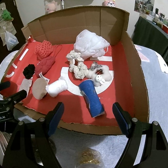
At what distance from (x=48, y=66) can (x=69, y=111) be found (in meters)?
0.130

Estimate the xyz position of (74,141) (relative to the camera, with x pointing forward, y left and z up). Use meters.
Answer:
(0.125, 0.020, -0.112)

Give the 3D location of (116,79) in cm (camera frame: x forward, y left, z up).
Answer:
(17.6, -7.7, 1.1)

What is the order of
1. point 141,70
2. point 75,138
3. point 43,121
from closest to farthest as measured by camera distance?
point 43,121, point 141,70, point 75,138

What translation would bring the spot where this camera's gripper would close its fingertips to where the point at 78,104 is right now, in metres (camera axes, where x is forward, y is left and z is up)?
(0.029, 0.018, -0.007)

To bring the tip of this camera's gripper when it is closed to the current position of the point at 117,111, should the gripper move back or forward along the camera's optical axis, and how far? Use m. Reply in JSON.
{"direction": "back", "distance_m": 0.041}

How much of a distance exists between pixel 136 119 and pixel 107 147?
0.097 m

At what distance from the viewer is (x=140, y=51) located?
22.3cm

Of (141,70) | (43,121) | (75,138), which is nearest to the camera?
(43,121)

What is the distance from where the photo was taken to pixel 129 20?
0.661 metres

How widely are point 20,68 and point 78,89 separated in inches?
8.80

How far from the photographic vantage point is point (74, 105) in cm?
15.8

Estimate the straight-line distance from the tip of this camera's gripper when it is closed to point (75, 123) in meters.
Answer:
0.043

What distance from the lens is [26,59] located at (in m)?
0.228

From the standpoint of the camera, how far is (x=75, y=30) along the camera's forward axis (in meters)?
0.220

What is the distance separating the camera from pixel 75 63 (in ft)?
0.665

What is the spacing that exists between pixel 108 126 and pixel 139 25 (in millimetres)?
1173

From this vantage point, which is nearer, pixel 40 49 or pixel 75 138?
pixel 75 138

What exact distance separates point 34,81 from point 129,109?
24.8cm

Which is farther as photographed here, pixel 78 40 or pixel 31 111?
pixel 78 40

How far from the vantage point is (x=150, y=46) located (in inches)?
20.29

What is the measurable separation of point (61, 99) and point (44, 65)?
0.100 m

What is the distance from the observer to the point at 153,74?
17.4 cm

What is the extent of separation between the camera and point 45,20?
18.3 centimetres

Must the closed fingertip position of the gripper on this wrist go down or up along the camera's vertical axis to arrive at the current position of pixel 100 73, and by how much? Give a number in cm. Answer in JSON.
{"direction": "up", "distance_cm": 5.8}

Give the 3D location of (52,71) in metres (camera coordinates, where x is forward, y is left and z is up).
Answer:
(0.210, 0.091, 0.035)
